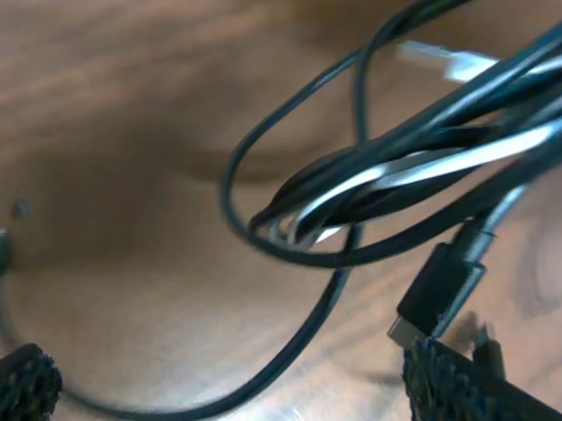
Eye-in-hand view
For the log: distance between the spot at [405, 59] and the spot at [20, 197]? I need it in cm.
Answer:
24cm
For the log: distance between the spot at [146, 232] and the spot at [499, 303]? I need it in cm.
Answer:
20cm
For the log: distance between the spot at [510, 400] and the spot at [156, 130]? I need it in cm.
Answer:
20cm
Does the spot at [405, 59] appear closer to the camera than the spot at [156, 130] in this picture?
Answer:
No
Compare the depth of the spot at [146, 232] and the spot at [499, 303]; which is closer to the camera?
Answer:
The spot at [146, 232]
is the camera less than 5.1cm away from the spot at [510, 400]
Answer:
No
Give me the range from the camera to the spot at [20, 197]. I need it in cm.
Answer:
20cm
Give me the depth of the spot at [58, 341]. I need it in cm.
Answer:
19cm
